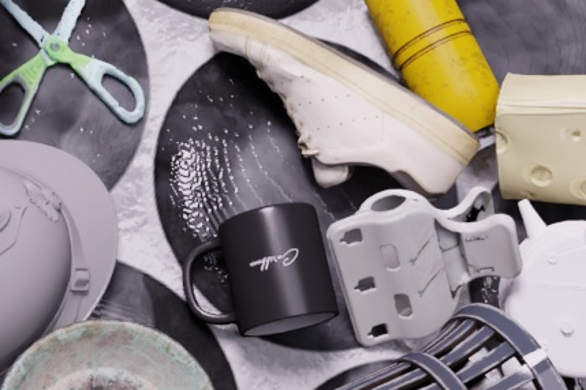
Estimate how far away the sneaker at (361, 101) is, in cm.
102.2
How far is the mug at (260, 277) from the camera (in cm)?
96.8
